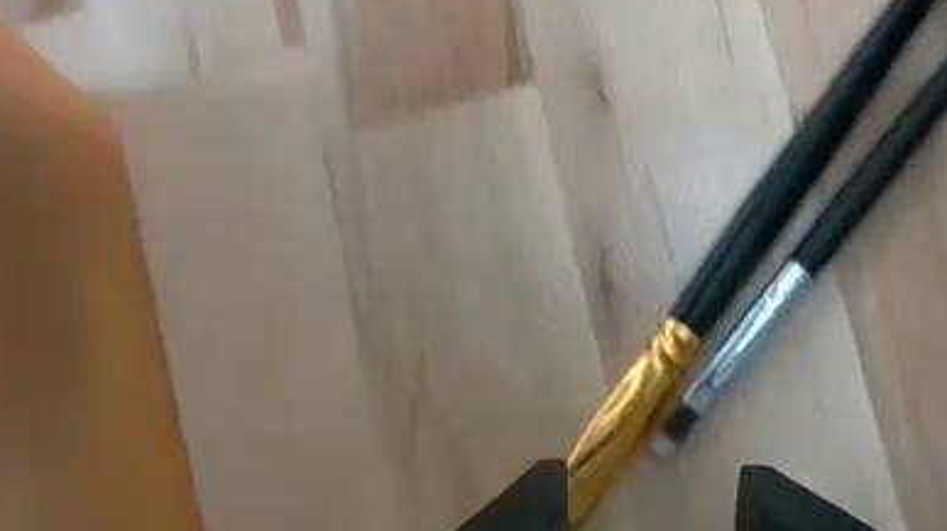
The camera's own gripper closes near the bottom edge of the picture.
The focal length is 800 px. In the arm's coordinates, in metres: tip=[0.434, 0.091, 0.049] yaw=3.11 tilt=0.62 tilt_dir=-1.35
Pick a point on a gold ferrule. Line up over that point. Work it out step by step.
Gold ferrule: at (630, 417)
Going straight down, the gripper lands at: (672, 528)
Offset right in the image ~ -0.007 m
Offset up in the image ~ 0.019 m
Image right, in the arm's axes = (cos(yaw), sin(yaw)) = (cos(3.11), sin(3.11)) = (-1.000, 0.032)
Image up, in the arm's axes = (-sin(yaw), cos(yaw)) = (-0.032, -1.000)
Move = offset right * image right + offset up * image up = -0.007 * (-1.000, 0.032) + 0.019 * (-0.032, -1.000) = (0.006, -0.019) m
Target = tip + move = (0.434, 0.091) + (0.006, -0.019) = (0.440, 0.072) m
Distance to move = sqrt(0.006**2 + (-0.019)**2) = 0.01992 m
Lined up before the move (within 0.02 m)? 0.01992 < 0.02, so yes
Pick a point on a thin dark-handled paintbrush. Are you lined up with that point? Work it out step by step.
Thin dark-handled paintbrush: at (862, 189)
Going straight down, the gripper lands at: (672, 528)
Offset right in the image ~ 0.035 m
Offset up in the image ~ 0.057 m
Image right, in the arm's axes = (cos(yaw), sin(yaw)) = (cos(3.11), sin(3.11)) = (-1.000, 0.032)
Image up, in the arm's axes = (-sin(yaw), cos(yaw)) = (-0.032, -1.000)
Move = offset right * image right + offset up * image up = 0.035 * (-1.000, 0.032) + 0.057 * (-0.032, -1.000) = (-0.037, -0.056) m
Target = tip + move = (0.434, 0.091) + (-0.037, -0.056) = (0.397, 0.035) m
Distance to move = sqrt((-0.037)**2 + (-0.056)**2) = 0.067 m
Lined up (within 0.02 m)? 0.067 >= 0.02, so no
